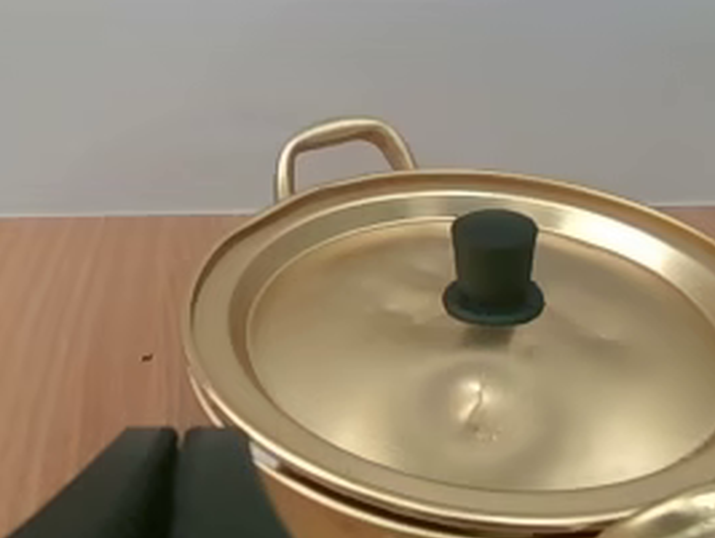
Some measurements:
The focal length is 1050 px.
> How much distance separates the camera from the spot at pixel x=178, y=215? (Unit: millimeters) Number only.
500
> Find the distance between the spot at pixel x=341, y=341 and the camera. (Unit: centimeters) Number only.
28.9
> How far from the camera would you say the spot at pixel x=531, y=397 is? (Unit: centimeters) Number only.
26.7
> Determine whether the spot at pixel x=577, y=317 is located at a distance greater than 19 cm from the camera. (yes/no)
yes
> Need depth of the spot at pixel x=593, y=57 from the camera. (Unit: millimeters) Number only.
475
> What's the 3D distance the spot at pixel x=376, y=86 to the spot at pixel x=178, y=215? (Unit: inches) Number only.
4.5
